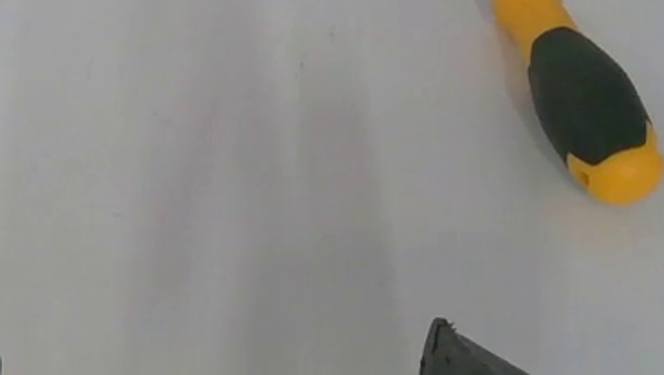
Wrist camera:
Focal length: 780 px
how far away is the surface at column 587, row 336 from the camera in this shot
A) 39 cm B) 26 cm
B

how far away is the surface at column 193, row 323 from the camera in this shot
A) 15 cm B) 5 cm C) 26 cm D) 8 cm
C

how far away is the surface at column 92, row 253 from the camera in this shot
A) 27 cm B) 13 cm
A

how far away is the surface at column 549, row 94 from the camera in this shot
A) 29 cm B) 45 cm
A

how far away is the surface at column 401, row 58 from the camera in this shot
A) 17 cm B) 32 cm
B

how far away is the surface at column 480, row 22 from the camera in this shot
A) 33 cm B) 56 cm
A

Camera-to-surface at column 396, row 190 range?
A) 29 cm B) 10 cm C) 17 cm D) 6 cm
A

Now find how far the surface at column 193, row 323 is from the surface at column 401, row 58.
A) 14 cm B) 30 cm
A

